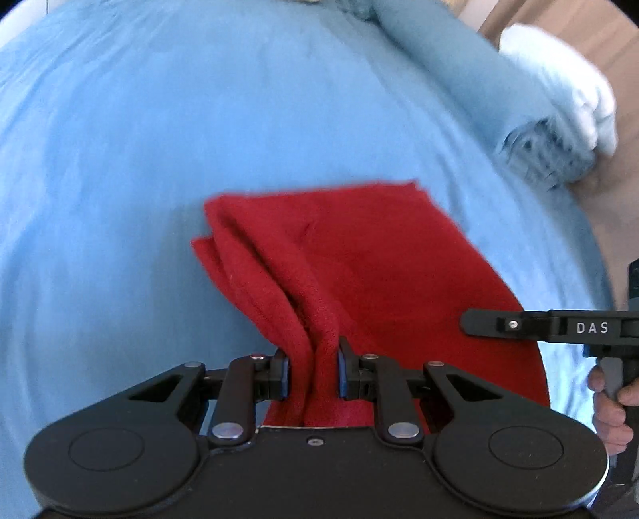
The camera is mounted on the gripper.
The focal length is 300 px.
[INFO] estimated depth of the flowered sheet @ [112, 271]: not in this picture
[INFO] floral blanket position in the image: not in this picture
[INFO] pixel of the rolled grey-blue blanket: [499, 92]
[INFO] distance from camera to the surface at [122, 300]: 0.173 m
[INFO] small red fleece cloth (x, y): [372, 255]
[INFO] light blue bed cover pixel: [200, 139]
